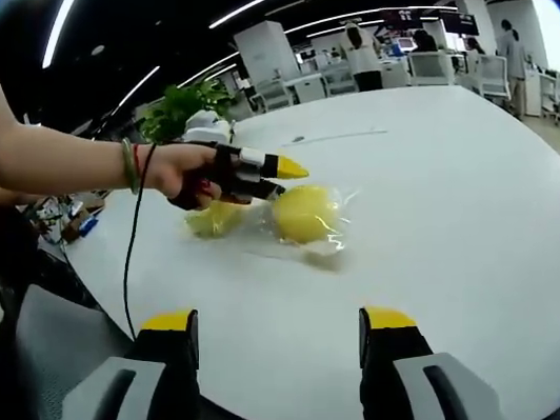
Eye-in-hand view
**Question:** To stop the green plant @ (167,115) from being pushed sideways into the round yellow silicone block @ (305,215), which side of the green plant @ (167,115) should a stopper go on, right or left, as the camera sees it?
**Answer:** Right

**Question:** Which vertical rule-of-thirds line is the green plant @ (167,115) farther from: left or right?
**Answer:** Right

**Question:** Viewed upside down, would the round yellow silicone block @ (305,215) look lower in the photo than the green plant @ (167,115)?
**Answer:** No

